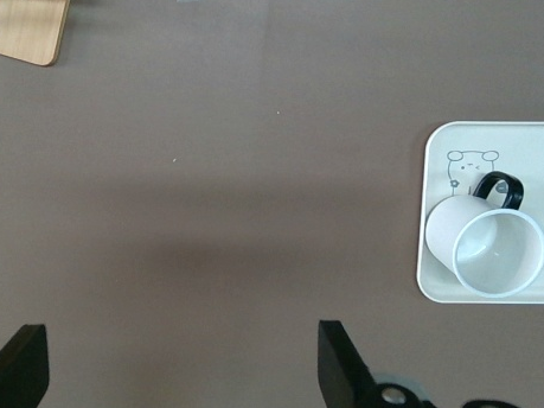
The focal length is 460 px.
**Question:** teleop here, will the cup near x=491, y=243 fit between the pads at 14 cm open? Format: JSON
**Answer:** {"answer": true}

**Question:** Find the distance between the cup near x=491, y=243 and the camera. In cm, please. Format: JSON
**Answer:** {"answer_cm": 52.9}

